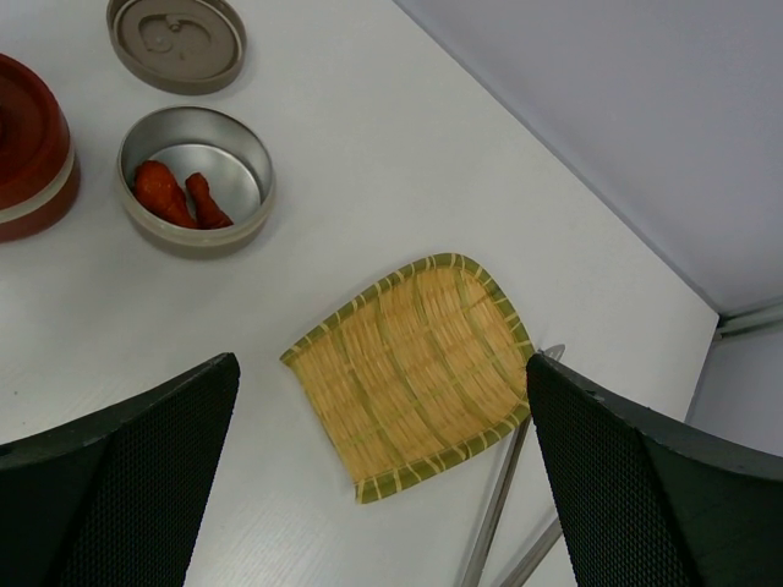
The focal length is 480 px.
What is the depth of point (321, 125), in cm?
47.3
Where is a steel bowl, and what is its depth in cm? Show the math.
Pixel: (193, 140)
Edge pixels: (196, 107), (196, 256)
Size in pixels = 256 − 107 = 149 px
Physical size ≈ 11.9 cm
Depth = focal length × physical size ÷ size in pixels = 480 × 11.9 ÷ 149 = 38.3 cm
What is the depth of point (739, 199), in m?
0.521
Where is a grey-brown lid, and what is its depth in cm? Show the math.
Pixel: (184, 45)
Edge pixels: (114, 47), (245, 47)
Size in pixels = 245 − 114 = 131 px
Physical size ≈ 11.2 cm
Depth = focal length × physical size ÷ size in pixels = 480 × 11.2 ÷ 131 = 41.0 cm
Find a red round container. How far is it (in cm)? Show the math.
Pixel: (39, 165)
Edge pixels: (39, 78), (39, 230)
Size in pixels = 230 − 78 = 152 px
Physical size ≈ 10.1 cm
Depth = focal length × physical size ÷ size in pixels = 480 × 10.1 ÷ 152 = 31.9 cm
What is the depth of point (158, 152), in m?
0.382
